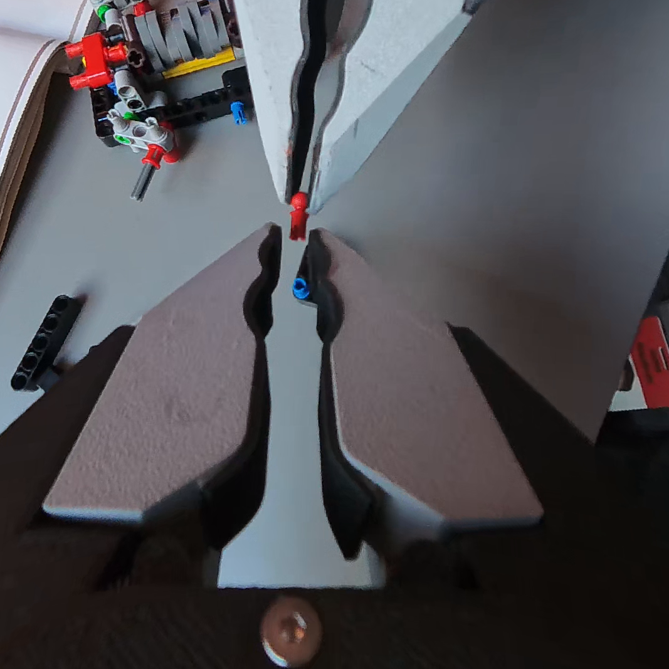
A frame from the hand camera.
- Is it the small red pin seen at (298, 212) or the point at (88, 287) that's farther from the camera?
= point at (88, 287)
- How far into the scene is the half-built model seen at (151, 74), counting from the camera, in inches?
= 7.9
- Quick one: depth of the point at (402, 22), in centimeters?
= 11.1
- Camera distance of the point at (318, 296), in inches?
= 4.4
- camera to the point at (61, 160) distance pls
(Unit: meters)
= 0.208
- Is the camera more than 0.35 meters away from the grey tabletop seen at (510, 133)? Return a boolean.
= False
